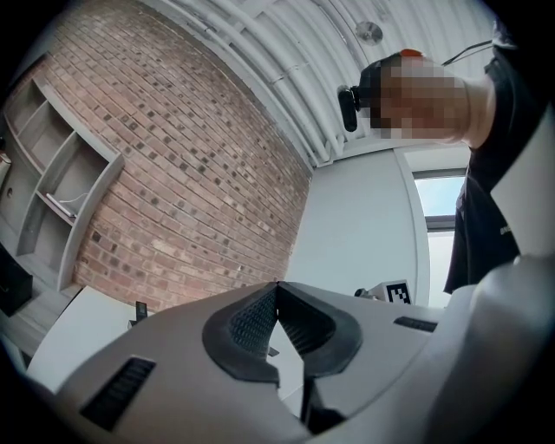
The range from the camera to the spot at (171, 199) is 55.2 centimetres.
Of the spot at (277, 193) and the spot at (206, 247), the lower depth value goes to the spot at (206, 247).
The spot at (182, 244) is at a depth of 58.9 centimetres.
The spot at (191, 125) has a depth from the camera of 59.9 centimetres.
